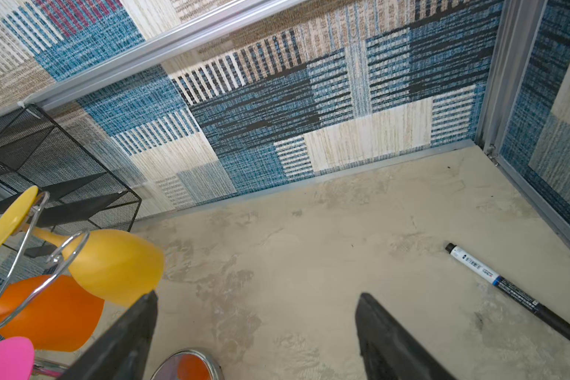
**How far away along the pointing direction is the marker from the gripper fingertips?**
Close to 7.8 inches.

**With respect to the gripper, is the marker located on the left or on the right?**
Right for the marker.

